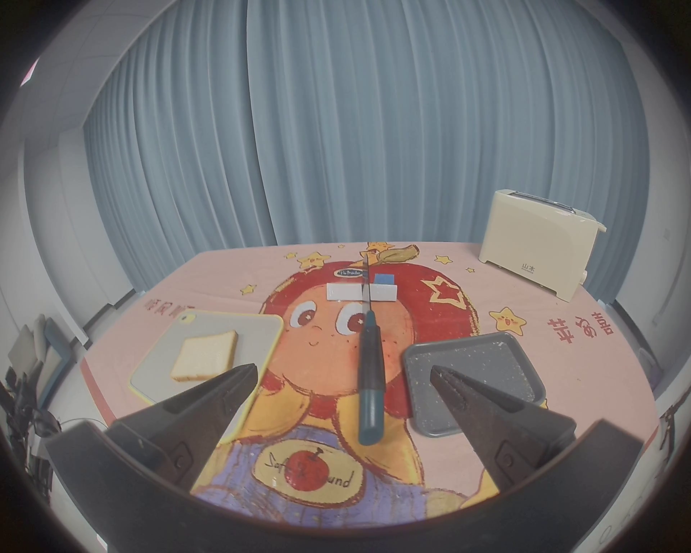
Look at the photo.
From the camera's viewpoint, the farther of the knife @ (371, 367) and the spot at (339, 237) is the spot at (339, 237).
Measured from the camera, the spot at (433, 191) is 813 mm away.
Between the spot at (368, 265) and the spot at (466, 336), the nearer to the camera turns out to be the spot at (466, 336).
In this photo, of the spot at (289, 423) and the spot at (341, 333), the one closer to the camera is the spot at (289, 423).
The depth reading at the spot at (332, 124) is 714 mm.
